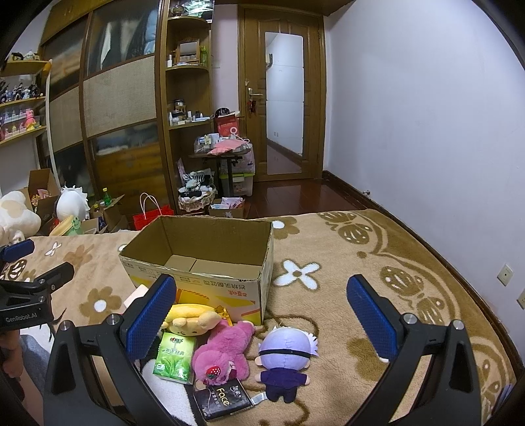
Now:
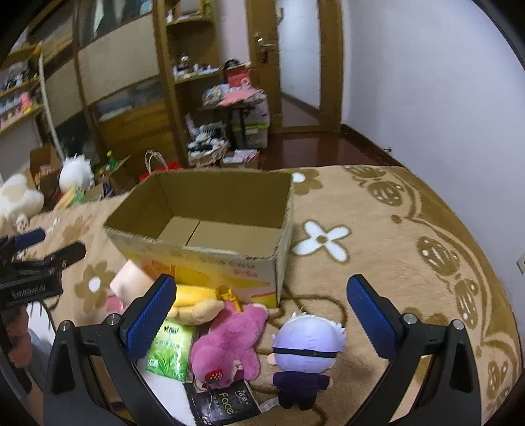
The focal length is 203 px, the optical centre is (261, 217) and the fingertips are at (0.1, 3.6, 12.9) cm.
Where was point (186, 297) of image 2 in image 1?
[192, 309]
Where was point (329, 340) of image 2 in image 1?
[303, 343]
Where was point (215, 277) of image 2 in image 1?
[213, 299]
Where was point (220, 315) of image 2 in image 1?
[217, 328]
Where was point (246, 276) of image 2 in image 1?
[238, 296]
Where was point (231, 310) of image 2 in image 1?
[225, 325]
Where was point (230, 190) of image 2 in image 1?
[222, 235]
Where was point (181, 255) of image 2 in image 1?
[189, 280]
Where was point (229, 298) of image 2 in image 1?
[223, 316]
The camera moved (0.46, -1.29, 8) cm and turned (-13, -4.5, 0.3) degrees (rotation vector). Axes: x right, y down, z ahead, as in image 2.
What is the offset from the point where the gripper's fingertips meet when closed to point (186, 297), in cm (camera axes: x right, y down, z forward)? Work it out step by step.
Match in image 1: (192, 309)
Lens distortion: too large to triangulate
Depth ≈ 17.7 cm
Right of the camera ≈ -7.4 cm
Down from the camera ≈ 7.7 cm
Offset = (right, down, depth) − fingertips = (-7.4, 7.7, 17.7) − (0.1, 3.6, 12.9) = (-7.5, 4.1, 4.8) cm
Would the fingertips close on that exact spot? no
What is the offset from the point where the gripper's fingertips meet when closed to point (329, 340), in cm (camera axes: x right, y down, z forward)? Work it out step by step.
Match in image 1: (303, 343)
Lens distortion: noticeable, but triangulation still works here
Without the rotation = (303, 343) rotated by (13, 4.5, -0.3) degrees = (315, 288)
Parallax in y = 288 − 340 = -52 px
Pixels from centre = 288 − 217 = 71 px
Depth = (focal length × move down − pixels from centre × move ahead) ÷ parallax = (203 × (-1.29) − 71 × 8) ÷ (-52) = (-261.87 − 568) ÷ (-52) = -829.87 ÷ (-52) = 16.0 cm
Right of the camera ≈ 6.5 cm
Down from the camera ≈ 11.7 cm
Offset = (right, down, depth) − fingertips = (6.5, 11.7, 16.0) − (0.1, 3.6, 12.9) = (6.4, 8.1, 3.1) cm
Would the fingertips close on that exact spot? no
